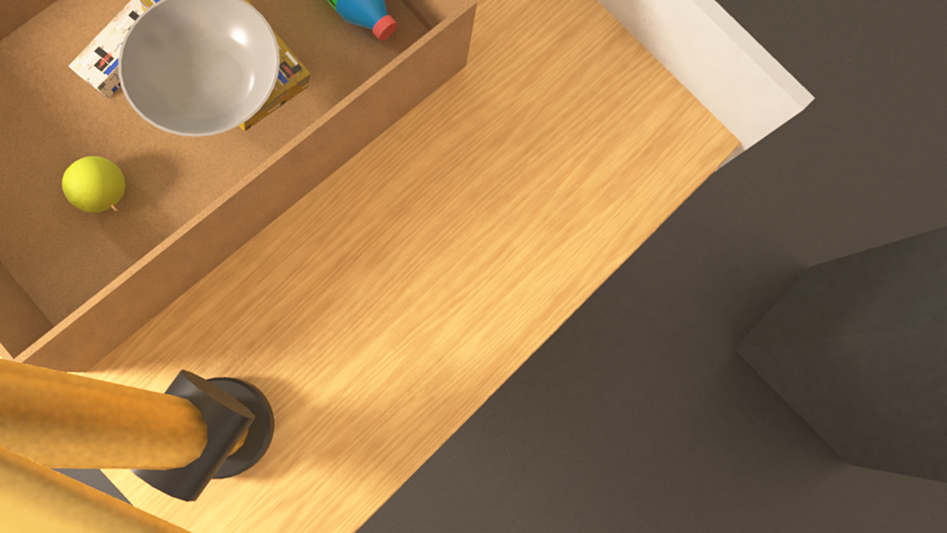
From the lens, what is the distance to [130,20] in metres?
0.94

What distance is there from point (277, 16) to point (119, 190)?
29.7 centimetres

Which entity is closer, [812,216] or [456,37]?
[456,37]

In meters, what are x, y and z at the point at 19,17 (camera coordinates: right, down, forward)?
(-0.559, -0.306, 0.949)

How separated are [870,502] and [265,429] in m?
1.32

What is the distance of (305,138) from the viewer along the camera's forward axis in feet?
2.63

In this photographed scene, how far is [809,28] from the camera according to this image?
1762mm

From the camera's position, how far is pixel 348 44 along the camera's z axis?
0.99 m

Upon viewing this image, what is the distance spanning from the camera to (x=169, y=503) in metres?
0.90

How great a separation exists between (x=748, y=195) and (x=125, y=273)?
133.3 cm

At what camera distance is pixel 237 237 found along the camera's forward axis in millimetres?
906

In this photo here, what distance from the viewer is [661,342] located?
1.62m

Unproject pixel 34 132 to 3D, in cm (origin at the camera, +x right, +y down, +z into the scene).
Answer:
(-53.8, -16.4, 94.4)

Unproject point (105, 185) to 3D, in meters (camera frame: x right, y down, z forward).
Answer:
(-0.423, -0.093, 0.885)

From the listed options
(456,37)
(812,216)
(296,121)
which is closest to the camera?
(456,37)

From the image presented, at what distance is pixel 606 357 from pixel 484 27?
823 mm

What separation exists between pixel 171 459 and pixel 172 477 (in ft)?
0.16

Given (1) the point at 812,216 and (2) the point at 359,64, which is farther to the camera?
(1) the point at 812,216

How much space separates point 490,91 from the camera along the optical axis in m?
1.00

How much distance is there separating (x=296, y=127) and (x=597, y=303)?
0.85 meters

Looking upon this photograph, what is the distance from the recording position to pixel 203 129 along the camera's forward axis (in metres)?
0.82

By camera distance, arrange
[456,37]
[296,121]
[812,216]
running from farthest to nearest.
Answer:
[812,216] → [296,121] → [456,37]
